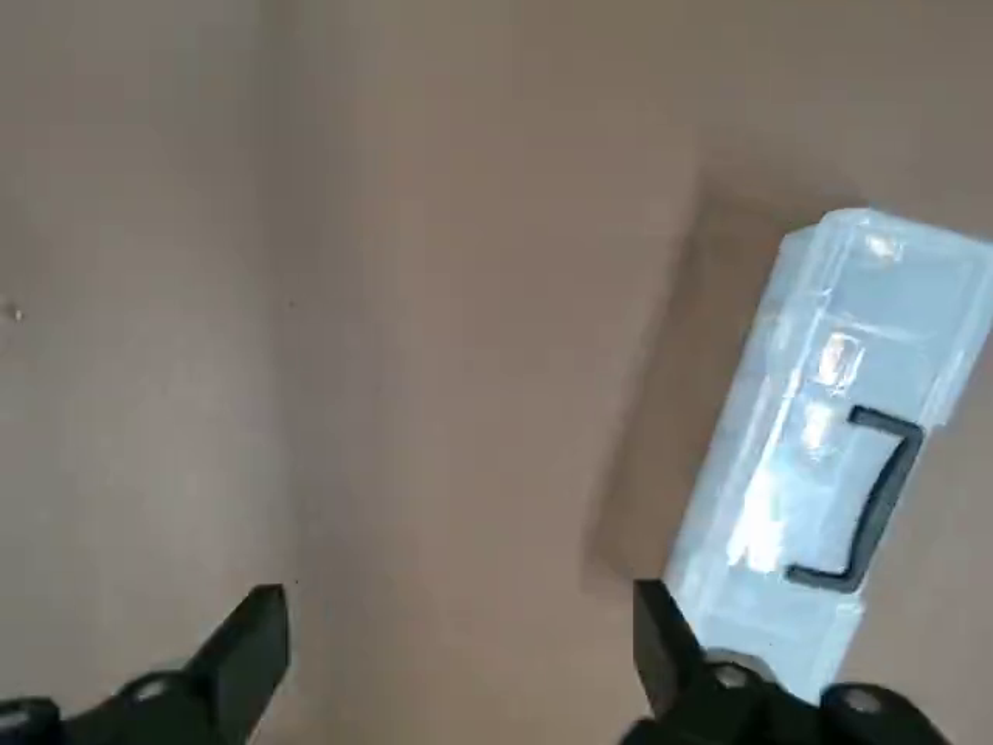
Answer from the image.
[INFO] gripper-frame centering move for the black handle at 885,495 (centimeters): right 26.5, down 5.4
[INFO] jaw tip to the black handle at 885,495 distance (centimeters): 36.0
